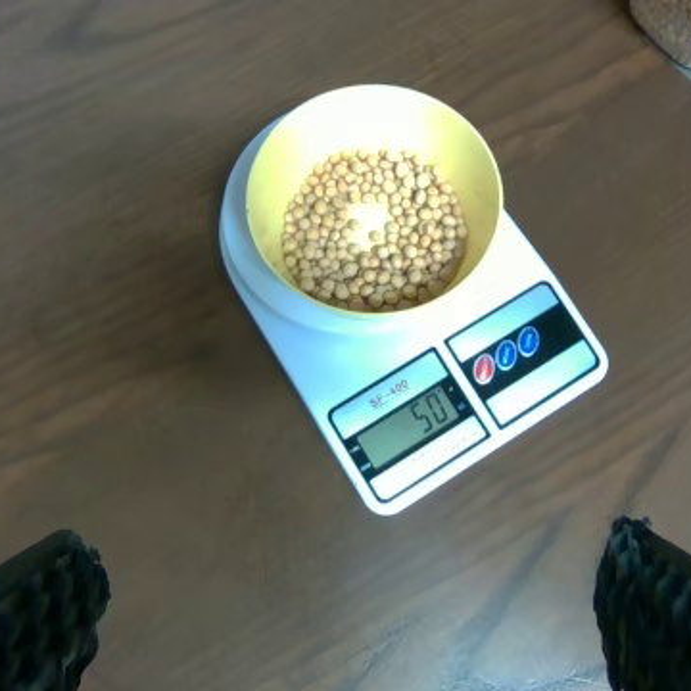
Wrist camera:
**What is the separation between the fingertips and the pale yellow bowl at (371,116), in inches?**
roughly 10.5 inches

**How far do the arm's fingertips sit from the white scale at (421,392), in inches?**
roughly 9.2 inches

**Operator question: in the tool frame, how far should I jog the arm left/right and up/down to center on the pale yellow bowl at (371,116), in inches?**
right: 0.4 inches / up: 1.5 inches

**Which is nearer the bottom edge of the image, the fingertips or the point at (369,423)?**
the fingertips

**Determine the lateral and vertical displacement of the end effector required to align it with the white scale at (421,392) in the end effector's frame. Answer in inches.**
right: 1.4 inches / down: 3.6 inches

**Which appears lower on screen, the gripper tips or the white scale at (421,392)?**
the gripper tips

